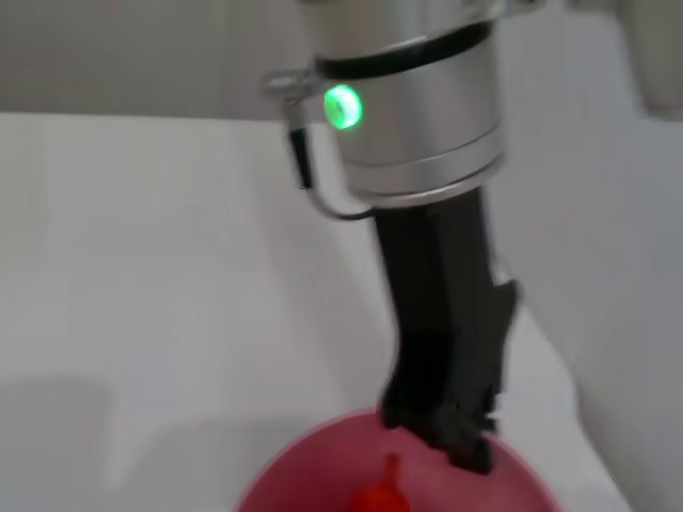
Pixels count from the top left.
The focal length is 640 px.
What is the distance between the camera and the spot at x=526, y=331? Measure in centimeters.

About 56.0 centimeters.

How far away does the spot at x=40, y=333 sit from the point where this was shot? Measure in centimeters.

Approximately 42.7 centimeters.

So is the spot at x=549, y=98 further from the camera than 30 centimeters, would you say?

yep

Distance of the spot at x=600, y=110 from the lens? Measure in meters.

Somewhere near 0.504 meters.

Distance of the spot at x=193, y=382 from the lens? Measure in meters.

Somewhere near 0.428 meters.

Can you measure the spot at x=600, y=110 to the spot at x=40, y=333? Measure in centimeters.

43.6 centimeters or so.

